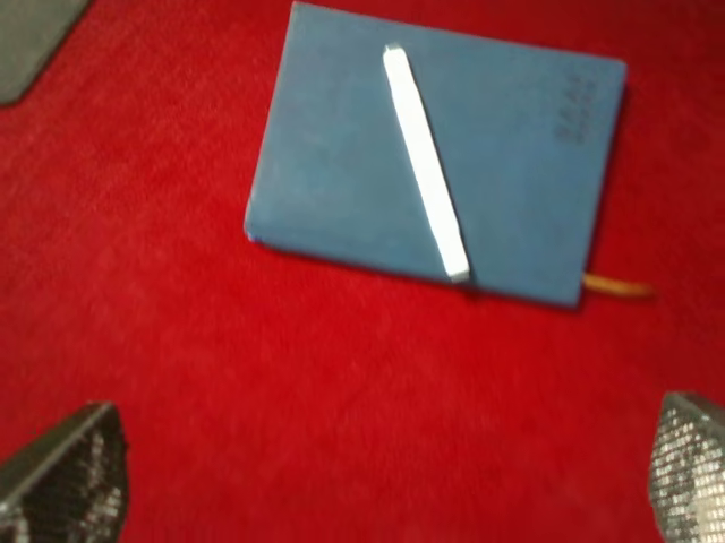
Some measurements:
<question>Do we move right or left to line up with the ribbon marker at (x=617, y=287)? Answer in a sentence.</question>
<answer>To reach the ribbon marker at (x=617, y=287), the hand has to go right.</answer>
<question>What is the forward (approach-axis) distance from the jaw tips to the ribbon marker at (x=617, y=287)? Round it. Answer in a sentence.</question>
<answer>To be level with the ribbon marker at (x=617, y=287), the gripper must still advance 11 in.</answer>
